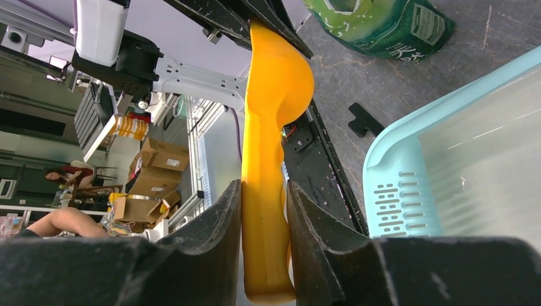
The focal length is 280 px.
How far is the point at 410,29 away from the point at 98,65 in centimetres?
49.0

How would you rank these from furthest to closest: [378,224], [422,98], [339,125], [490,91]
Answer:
1. [339,125]
2. [422,98]
3. [378,224]
4. [490,91]

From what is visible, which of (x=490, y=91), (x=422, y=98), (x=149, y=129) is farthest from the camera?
(x=149, y=129)

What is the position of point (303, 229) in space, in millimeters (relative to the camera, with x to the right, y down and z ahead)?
(11, 23, 84)

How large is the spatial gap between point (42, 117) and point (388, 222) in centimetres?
591.3

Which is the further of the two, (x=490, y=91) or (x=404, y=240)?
(x=490, y=91)

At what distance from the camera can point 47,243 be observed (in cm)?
3.4

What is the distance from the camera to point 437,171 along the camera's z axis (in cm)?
41.5

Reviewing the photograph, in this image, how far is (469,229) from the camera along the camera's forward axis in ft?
1.22

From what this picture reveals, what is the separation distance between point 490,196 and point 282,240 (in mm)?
373

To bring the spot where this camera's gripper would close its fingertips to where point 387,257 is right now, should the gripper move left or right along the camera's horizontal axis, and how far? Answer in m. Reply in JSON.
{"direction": "right", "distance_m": 0.016}

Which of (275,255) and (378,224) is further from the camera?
(378,224)

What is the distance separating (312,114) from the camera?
654 mm

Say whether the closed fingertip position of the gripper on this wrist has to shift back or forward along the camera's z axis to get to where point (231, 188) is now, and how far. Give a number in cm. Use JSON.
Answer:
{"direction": "back", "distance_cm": 2.1}

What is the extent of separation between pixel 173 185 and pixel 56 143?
10.691 feet

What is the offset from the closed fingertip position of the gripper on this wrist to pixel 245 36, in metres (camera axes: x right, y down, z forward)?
(-0.016, -0.106, 0.057)

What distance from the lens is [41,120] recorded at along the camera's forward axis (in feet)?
15.22

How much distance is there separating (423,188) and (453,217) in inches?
3.68

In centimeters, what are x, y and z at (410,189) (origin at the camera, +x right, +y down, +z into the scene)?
(17.9, 4.6, 34.7)

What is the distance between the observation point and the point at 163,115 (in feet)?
4.87

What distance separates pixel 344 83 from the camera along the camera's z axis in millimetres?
598

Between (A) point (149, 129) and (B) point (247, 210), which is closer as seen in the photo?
(B) point (247, 210)

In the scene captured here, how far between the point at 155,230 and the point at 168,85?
2.475 feet

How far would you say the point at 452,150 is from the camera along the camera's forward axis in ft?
1.33

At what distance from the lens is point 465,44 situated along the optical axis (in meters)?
0.43

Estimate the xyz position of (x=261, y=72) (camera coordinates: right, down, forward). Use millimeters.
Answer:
(-5, -52, 176)

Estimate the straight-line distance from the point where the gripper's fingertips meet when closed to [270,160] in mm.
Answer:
14
